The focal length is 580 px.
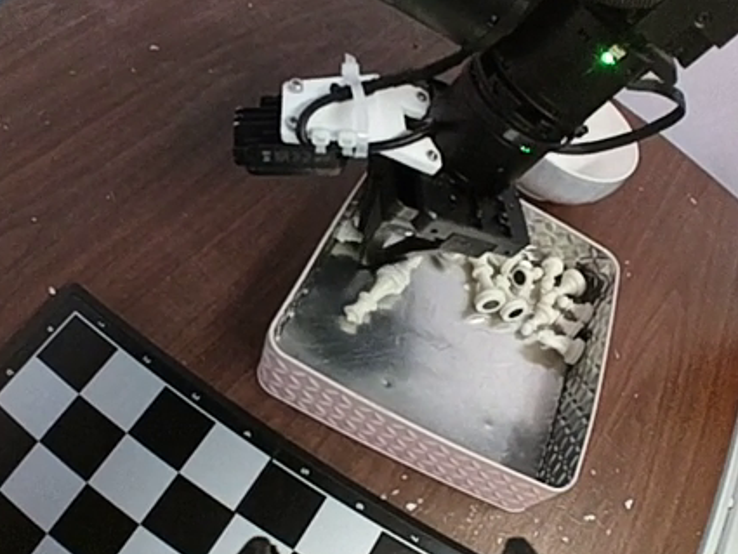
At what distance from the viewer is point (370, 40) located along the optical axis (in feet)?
1.616

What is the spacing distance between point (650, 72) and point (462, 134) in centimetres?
8.8

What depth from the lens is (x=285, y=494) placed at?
0.263 m

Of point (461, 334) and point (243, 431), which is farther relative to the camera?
point (461, 334)

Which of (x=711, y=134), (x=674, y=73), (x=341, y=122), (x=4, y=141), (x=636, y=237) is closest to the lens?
(x=674, y=73)

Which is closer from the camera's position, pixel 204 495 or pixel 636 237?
pixel 204 495

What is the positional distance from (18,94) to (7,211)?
109 millimetres

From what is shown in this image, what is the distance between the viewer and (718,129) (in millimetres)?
565

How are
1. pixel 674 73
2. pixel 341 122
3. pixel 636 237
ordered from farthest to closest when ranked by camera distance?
pixel 636 237 → pixel 341 122 → pixel 674 73

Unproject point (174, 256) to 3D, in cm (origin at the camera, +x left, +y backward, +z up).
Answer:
(11.4, -33.1, 1.2)

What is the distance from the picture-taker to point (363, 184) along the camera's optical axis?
13.22 inches

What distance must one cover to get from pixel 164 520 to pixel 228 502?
0.103 ft

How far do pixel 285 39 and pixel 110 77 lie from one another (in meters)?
0.152

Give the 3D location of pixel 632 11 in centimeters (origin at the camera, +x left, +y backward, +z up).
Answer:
(-9.1, -17.3, 9.1)

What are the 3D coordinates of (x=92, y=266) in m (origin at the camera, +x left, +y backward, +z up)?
(0.160, -0.313, 0.005)

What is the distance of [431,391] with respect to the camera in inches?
12.87

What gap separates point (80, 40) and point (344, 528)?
1.329 ft

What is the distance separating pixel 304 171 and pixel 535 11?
12.6 centimetres

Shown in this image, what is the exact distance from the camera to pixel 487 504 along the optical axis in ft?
0.990

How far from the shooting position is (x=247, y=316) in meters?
0.324

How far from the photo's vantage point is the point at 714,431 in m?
0.369

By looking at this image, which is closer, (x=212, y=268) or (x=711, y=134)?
(x=212, y=268)

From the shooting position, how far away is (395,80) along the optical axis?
0.263 meters
